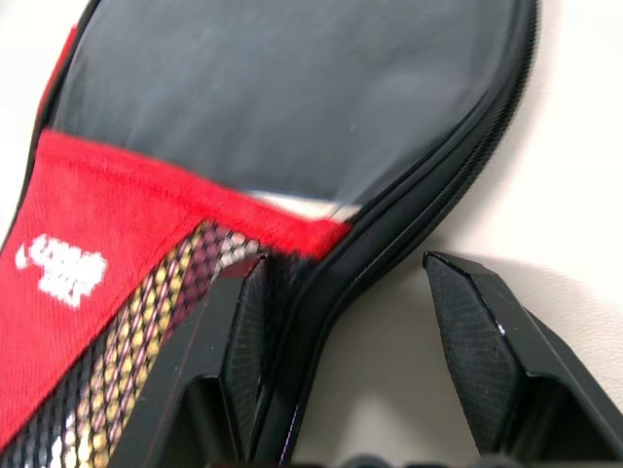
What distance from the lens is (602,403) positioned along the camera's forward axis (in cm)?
5.9

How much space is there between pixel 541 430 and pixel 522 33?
97mm

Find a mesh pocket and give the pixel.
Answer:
(128,352)

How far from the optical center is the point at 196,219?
11.5 centimetres

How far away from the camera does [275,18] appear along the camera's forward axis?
13.5 cm

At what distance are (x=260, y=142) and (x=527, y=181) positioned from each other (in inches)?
3.09

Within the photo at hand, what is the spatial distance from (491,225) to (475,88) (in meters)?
0.036

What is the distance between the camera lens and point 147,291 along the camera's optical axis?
4.46 inches

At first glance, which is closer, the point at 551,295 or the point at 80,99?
the point at 551,295

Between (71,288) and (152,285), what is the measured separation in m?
0.036

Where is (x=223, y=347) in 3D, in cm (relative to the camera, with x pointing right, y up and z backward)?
(-1.4, -1.9, -6.3)

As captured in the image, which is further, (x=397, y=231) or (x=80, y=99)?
(x=80, y=99)

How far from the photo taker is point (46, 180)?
0.493 ft

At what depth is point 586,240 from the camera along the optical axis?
0.319 ft

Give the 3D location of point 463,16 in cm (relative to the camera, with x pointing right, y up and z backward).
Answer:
(4.5, 6.2, -10.7)

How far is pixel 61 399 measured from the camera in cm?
11.0

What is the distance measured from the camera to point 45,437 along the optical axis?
106 mm
